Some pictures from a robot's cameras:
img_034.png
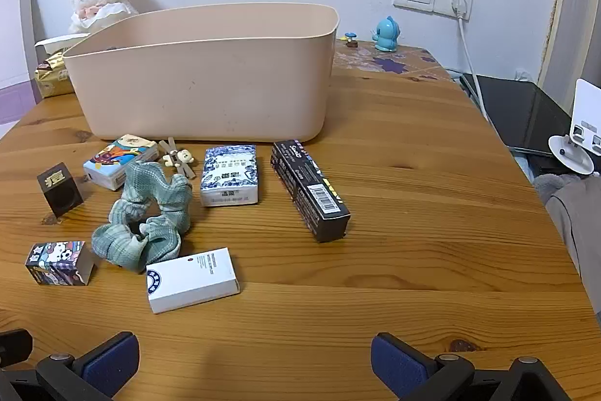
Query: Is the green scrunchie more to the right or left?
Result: Left.
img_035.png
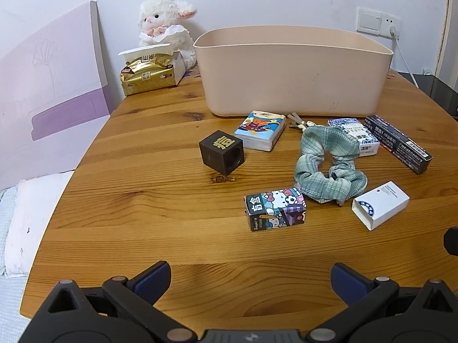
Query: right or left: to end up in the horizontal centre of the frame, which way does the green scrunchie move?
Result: Left.
